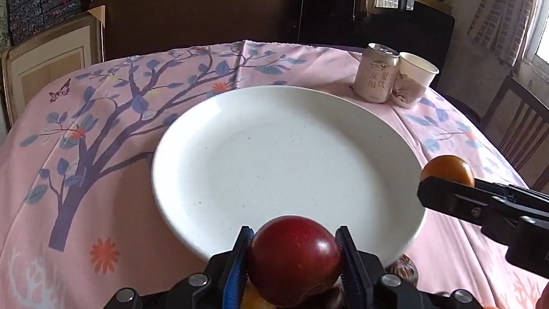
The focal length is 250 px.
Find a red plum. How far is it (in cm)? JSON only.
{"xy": [294, 264], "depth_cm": 8.7}
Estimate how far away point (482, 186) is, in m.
0.133
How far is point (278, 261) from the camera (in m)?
0.088
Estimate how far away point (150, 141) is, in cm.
25.1
